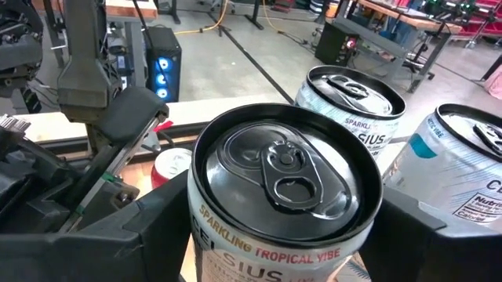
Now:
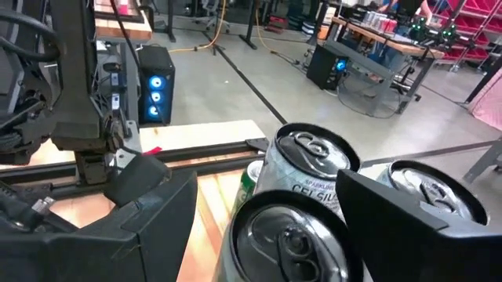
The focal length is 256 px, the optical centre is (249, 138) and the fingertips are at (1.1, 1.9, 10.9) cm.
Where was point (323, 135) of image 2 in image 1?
[358, 79]
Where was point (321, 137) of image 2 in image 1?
[358, 80]
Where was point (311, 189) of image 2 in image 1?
[351, 129]
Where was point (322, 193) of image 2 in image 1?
[364, 133]
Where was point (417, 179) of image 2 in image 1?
[469, 122]
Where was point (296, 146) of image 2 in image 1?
[331, 86]
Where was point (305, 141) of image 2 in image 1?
[340, 82]
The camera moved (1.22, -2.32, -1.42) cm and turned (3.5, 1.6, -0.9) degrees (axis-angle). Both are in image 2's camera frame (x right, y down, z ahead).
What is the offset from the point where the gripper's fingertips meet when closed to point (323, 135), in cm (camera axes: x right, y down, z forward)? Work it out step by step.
In image 1: (358, 79)
Lens distortion: small
With the camera's turn undone = (358, 79) rotated by (-3.5, -1.6, 0.9) degrees = (349, 97)
Shift in y = 97 - 135 = -38 px
Pixels from centre = 97 - 138 = -41 px
Depth = (focal length * move down - pixels from centre * move ahead) / shift = (256 * (-2.32) - (-41) * (-1.42)) / (-38) = (-593.92 - 58.22) / (-38) = -652.14 / (-38) = 17.2 cm
Right of the camera = (x - centre x) * depth / focal length = (323 - 249) * 17.2 / 256 = 5.0 cm
Down from the camera = (y - centre y) * depth / focal length = (135 - 138) * 17.2 / 256 = -0.2 cm
From the fingertips = (right, down, depth) - fingertips = (5.0, -0.2, 17.2) - (1.1, 1.9, 10.9) = (3.9, -2.1, 6.3) cm
If I closed now, would that point be between the fingertips? no
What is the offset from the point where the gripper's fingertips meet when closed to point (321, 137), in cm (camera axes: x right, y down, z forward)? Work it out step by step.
In image 1: (358, 80)
Lens distortion: small
With the camera's turn undone = (358, 80) rotated by (-3.5, -1.6, 0.9) degrees = (349, 98)
Shift in y = 98 - 137 = -39 px
Pixels from centre = 98 - 138 = -40 px
Depth = (focal length * move down - pixels from centre * move ahead) / shift = (256 * (-2.32) - (-40) * (-1.42)) / (-39) = (-593.92 - 56.8) / (-39) = -650.72 / (-39) = 16.7 cm
Right of the camera = (x - centre x) * depth / focal length = (321 - 249) * 16.7 / 256 = 4.7 cm
Down from the camera = (y - centre y) * depth / focal length = (137 - 138) * 16.7 / 256 = -0.1 cm
From the fingertips = (right, down, depth) - fingertips = (4.7, -0.1, 16.7) - (1.1, 1.9, 10.9) = (3.6, -2.0, 5.8) cm
If I closed now, would that point be between the fingertips? no
